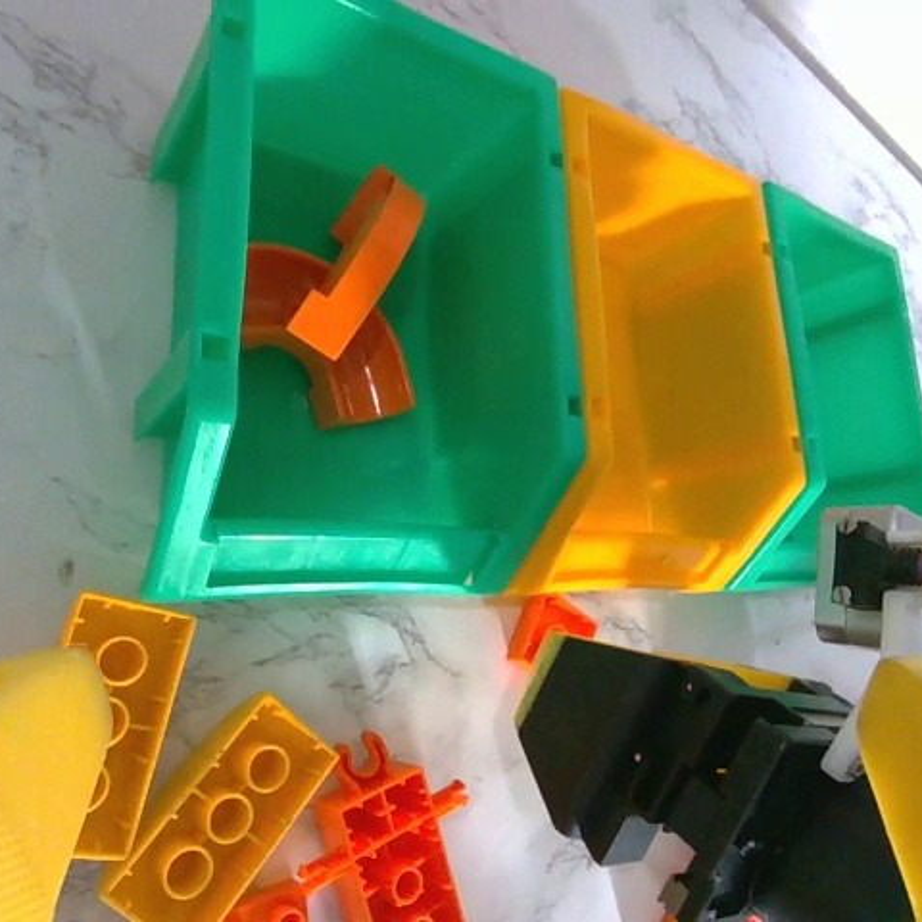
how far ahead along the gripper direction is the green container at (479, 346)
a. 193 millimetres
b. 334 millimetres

a.

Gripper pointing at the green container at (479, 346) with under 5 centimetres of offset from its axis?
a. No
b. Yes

b.

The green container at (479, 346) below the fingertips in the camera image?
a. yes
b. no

b.

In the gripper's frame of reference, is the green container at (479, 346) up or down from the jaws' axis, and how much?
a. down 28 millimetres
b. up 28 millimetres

a.

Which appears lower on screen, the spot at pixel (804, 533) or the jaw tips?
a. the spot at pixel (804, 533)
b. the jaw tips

b.

